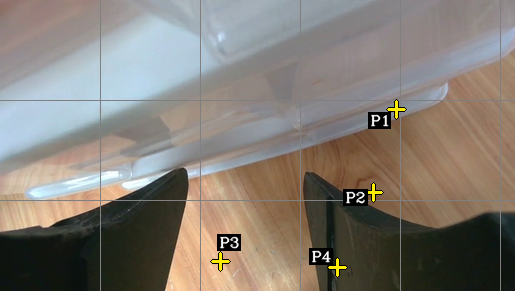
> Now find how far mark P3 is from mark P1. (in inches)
Approximately 6.0 in
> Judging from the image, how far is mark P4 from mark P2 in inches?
Approximately 3.2 in
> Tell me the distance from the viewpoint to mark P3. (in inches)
Approximately 7.2 in
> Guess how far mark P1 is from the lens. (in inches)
Approximately 6.0 in
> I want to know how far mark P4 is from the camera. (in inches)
Approximately 3.4 in
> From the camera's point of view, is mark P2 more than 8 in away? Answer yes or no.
No
